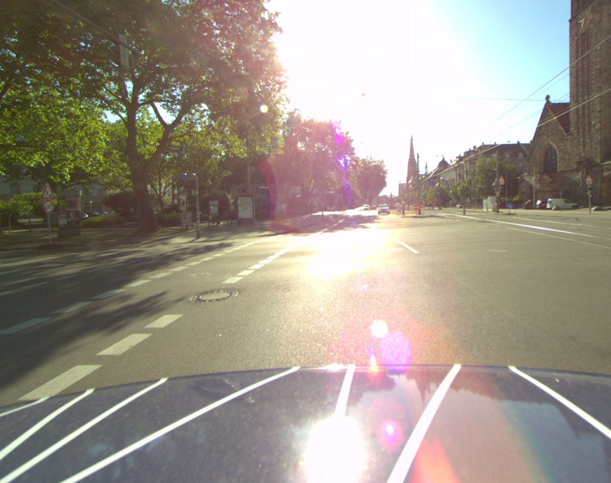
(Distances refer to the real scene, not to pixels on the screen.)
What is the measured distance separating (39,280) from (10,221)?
23.0 metres

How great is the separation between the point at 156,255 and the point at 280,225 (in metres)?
14.0

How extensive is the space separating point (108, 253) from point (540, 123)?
7333 cm

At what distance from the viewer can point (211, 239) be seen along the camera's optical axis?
17943 millimetres

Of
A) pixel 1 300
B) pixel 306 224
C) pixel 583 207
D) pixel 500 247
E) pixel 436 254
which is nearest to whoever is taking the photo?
pixel 1 300

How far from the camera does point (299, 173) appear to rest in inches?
2105

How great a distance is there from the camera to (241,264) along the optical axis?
9100 millimetres

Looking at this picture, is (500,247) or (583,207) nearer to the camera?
(500,247)

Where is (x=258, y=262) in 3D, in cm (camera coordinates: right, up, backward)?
(-127, -56, -946)

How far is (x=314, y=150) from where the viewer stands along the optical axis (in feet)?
194

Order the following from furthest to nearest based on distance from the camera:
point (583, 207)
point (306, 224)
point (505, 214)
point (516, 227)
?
point (583, 207) > point (505, 214) > point (306, 224) > point (516, 227)

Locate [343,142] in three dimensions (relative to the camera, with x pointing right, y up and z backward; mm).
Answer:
(7437, 18496, -56489)

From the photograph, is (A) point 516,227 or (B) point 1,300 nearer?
(B) point 1,300

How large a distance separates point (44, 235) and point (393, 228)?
72.9ft

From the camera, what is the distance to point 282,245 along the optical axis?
12977 millimetres

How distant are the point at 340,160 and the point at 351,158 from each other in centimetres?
264

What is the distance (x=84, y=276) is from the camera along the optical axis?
8.89 meters

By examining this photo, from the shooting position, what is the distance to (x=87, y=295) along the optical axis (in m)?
6.93

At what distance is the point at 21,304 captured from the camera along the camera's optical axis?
21.7 feet

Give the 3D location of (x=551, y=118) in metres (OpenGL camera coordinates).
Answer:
(47.28, 23.25, -51.43)

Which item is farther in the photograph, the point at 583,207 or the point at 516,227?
the point at 583,207

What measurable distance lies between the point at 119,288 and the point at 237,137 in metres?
20.0

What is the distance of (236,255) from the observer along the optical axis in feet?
35.7
